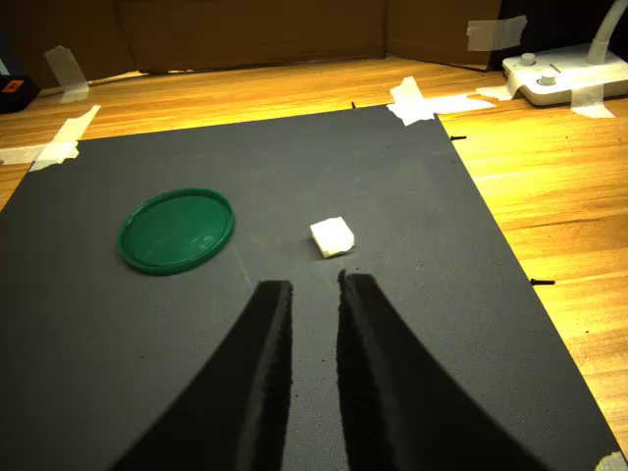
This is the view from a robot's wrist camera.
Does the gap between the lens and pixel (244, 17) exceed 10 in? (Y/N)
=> Y
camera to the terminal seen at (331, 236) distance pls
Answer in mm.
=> approx. 354 mm
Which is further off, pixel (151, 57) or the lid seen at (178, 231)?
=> pixel (151, 57)
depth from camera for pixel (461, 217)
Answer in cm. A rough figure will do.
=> approx. 37 cm
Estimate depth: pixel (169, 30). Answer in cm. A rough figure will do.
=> approx. 57 cm
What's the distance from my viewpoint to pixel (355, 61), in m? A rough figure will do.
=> approx. 0.56 m
